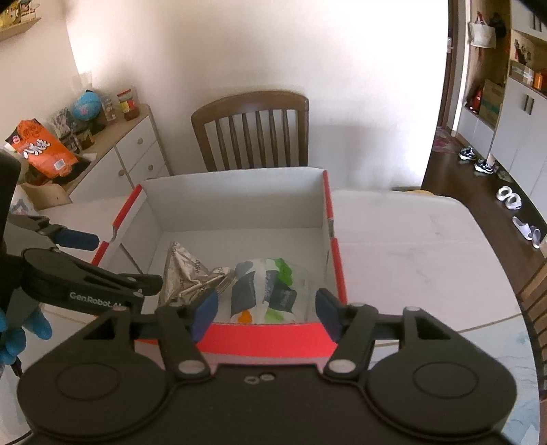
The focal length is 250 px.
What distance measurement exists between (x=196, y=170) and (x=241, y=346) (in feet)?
3.610

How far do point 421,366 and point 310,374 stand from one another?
0.029 m

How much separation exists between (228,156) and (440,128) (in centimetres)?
258.6

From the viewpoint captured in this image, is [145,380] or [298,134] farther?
[298,134]

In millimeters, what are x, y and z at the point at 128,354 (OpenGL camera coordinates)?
(-38, -33, -56)

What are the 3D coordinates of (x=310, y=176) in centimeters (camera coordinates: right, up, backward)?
(5.5, 7.5, -32.3)

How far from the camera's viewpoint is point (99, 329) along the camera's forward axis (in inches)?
2.72

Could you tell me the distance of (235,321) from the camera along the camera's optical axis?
0.278 m

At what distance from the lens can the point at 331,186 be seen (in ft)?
3.942

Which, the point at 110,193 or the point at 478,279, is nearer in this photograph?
the point at 478,279

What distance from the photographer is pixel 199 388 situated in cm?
4.8

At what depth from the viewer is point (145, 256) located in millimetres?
360

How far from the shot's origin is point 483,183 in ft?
5.203

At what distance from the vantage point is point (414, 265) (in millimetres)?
324

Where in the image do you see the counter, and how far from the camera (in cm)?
(410, 240), 35.6 cm

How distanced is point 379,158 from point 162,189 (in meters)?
1.016

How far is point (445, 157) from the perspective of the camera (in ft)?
6.198
